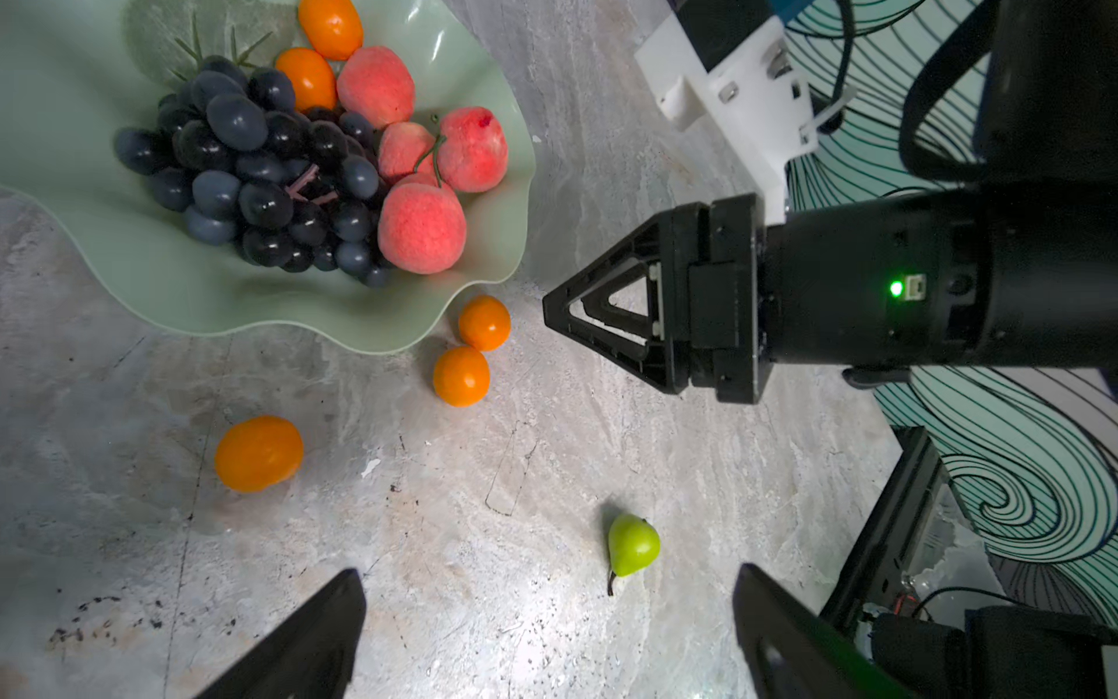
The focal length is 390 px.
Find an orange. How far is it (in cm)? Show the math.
Location: (258, 457)
Edge pixels: (245, 421), (270, 485)
Apparent span = sqrt((270 - 245)^2 + (485 - 421)^2) = 69 px
Real span: about 2.8 cm
Depth = focal length * real span / apparent span = 390 * 2.8 / 69 = 15.8 cm
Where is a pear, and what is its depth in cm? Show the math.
Location: (634, 540)
Edge pixels: (609, 554), (658, 554)
Apparent span = 658 - 609 = 49 px
Real span: about 3.0 cm
Depth = focal length * real span / apparent span = 390 * 3.0 / 49 = 23.9 cm
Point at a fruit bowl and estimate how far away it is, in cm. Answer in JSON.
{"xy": [91, 59], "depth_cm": 17.0}
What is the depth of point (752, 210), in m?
0.121
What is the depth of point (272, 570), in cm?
18.2
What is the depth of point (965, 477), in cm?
51.2
